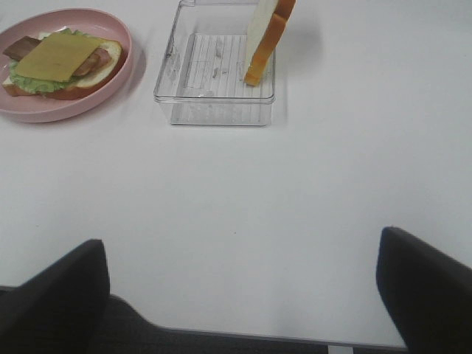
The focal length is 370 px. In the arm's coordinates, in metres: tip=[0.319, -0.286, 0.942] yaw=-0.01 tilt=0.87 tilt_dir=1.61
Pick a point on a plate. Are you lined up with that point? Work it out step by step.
Plate: at (23, 108)
Where the gripper would land, going straight down: (244, 325)
Gap right in the image ~ -0.263 m
Gap up in the image ~ 0.247 m
Image right, in the arm's axes = (cos(yaw), sin(yaw)) = (cos(-0.01), sin(-0.01)) = (1.000, -0.010)
Image up, in the arm's axes = (-sin(yaw), cos(yaw)) = (0.010, 1.000)
Move = gap right * image right + gap up * image up = -0.263 * (1.000, -0.010) + 0.247 * (0.010, 1.000) = (-0.261, 0.250) m
Goal = tip + move = (0.319, -0.286) + (-0.261, 0.250) = (0.058, -0.036) m
Distance to move = sqrt((-0.261)**2 + 0.250**2) = 0.361 m
Lined up (within 0.02 m)? 0.361 >= 0.02, so no
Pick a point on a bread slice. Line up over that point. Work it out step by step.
Bread slice: at (268, 25)
Where the gripper would land, going straight down: (244, 325)
Gap right in the image ~ 0.030 m
Gap up in the image ~ 0.282 m
Image right, in the arm's axes = (cos(yaw), sin(yaw)) = (cos(-0.01), sin(-0.01)) = (1.000, -0.010)
Image up, in the arm's axes = (-sin(yaw), cos(yaw)) = (0.010, 1.000)
Move = gap right * image right + gap up * image up = 0.030 * (1.000, -0.010) + 0.282 * (0.010, 1.000) = (0.033, 0.282) m
Goal = tip + move = (0.319, -0.286) + (0.033, 0.282) = (0.352, -0.004) m
Distance to move = sqrt(0.033**2 + 0.282**2) = 0.284 m
Already lined up (within 0.02 m)? 0.284 >= 0.02, so no
